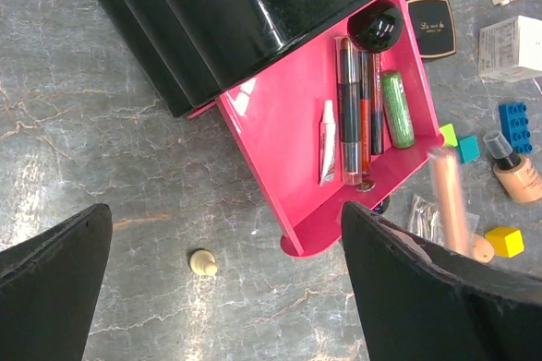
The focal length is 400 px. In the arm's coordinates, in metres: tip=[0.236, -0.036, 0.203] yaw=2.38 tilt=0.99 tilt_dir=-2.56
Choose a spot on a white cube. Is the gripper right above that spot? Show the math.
White cube: pixel (518, 40)
Spot straight below the gripper: (150, 197)
Error right in the image ~ 0.382 m
Error up in the image ~ 0.162 m
Image right, in the arm's axes = (cos(yaw), sin(yaw)) = (cos(2.38), sin(2.38)) = (-0.724, 0.690)
Image up, in the arm's axes = (-sin(yaw), cos(yaw)) = (-0.690, -0.724)
Move = error right * image right + error up * image up = 0.382 * (-0.724, 0.690) + 0.162 * (-0.690, -0.724) = (-0.388, 0.146) m
Target = tip + move = (0.236, -0.036) + (-0.388, 0.146) = (-0.152, 0.110) m
Distance to move = sqrt((-0.388)**2 + 0.146**2) = 0.415 m
Lined up (within 0.02 m)? 0.415 >= 0.02, so no
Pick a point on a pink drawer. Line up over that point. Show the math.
Pink drawer: pixel (271, 108)
Spot straight below the gripper: (150, 197)
Error right in the image ~ 0.080 m
Error up in the image ~ 0.067 m
Image right, in the arm's axes = (cos(yaw), sin(yaw)) = (cos(2.38), sin(2.38)) = (-0.724, 0.690)
Image up, in the arm's axes = (-sin(yaw), cos(yaw)) = (-0.690, -0.724)
Move = error right * image right + error up * image up = 0.080 * (-0.724, 0.690) + 0.067 * (-0.690, -0.724) = (-0.104, 0.007) m
Target = tip + move = (0.236, -0.036) + (-0.104, 0.007) = (0.132, -0.029) m
Distance to move = sqrt((-0.104)**2 + 0.007**2) = 0.104 m
Already lined up (within 0.02 m)? 0.104 >= 0.02, so no
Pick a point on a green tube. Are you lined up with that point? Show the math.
Green tube: pixel (395, 106)
Spot straight below the gripper: (150, 197)
Error right in the image ~ 0.197 m
Error up in the image ~ 0.076 m
Image right, in the arm's axes = (cos(yaw), sin(yaw)) = (cos(2.38), sin(2.38)) = (-0.724, 0.690)
Image up, in the arm's axes = (-sin(yaw), cos(yaw)) = (-0.690, -0.724)
Move = error right * image right + error up * image up = 0.197 * (-0.724, 0.690) + 0.076 * (-0.690, -0.724) = (-0.195, 0.081) m
Target = tip + move = (0.236, -0.036) + (-0.195, 0.081) = (0.041, 0.045) m
Distance to move = sqrt((-0.195)**2 + 0.081**2) = 0.211 m
Lined up (within 0.02 m)? 0.211 >= 0.02, so no
